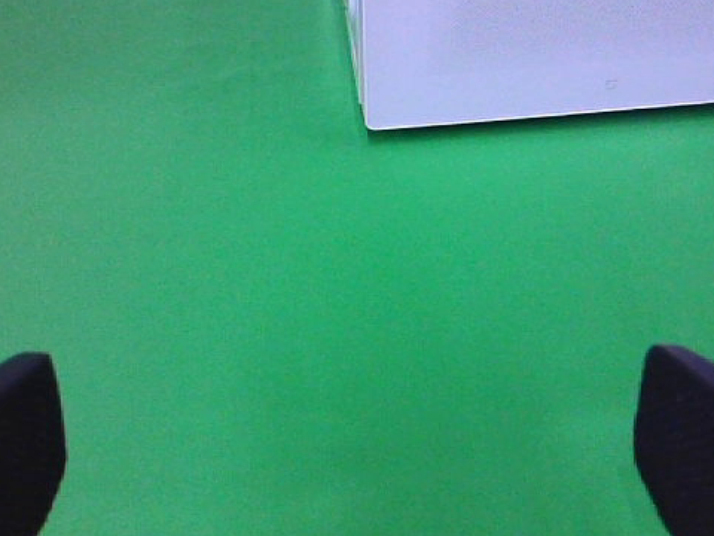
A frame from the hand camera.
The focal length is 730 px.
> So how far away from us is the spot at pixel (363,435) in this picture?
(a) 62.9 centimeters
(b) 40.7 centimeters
(b) 40.7 centimeters
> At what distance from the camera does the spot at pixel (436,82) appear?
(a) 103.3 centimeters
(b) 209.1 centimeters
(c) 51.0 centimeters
(c) 51.0 centimeters
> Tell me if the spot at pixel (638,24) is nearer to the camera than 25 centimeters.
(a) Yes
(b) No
(b) No
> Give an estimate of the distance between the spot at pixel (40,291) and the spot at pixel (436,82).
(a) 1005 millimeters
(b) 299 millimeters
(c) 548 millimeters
(b) 299 millimeters
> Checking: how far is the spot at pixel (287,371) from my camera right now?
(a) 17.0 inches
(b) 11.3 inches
(a) 17.0 inches
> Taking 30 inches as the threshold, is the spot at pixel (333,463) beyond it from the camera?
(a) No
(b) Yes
(a) No
